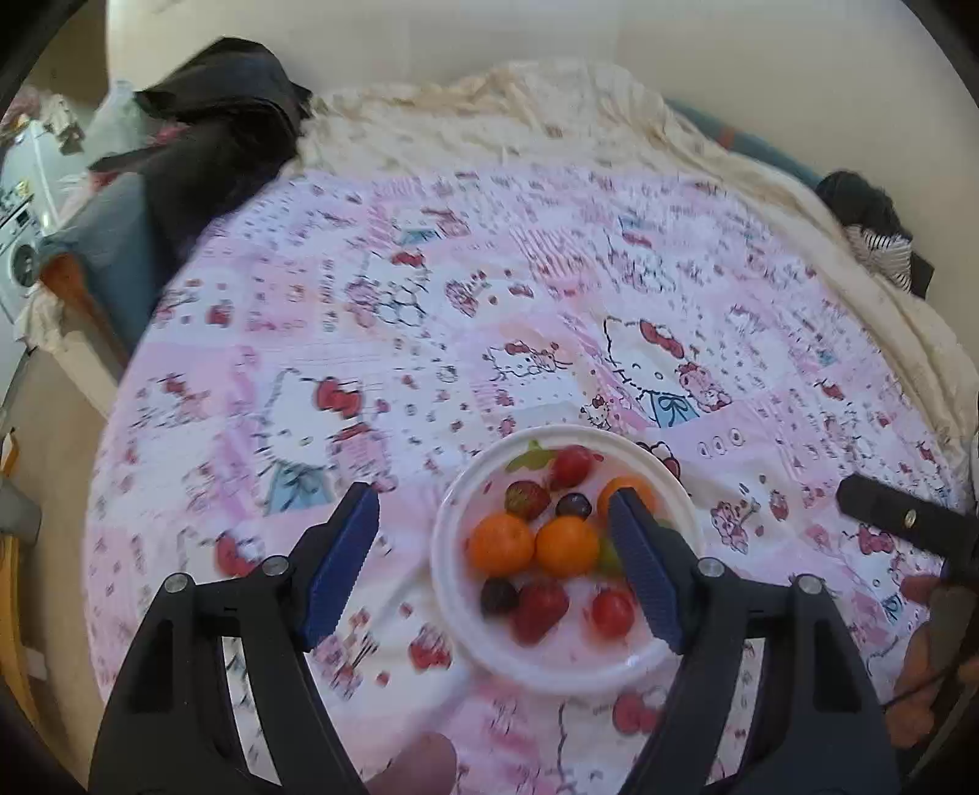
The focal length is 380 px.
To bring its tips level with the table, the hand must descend 12 centimeters.
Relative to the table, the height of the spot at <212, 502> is 3 centimeters.
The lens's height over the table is 25 centimeters.
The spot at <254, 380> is 2 centimeters above the table.
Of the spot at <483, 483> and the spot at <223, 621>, the spot at <223, 621> is higher.
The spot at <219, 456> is 3 centimeters above the table.
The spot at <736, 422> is 0 centimeters above the table.
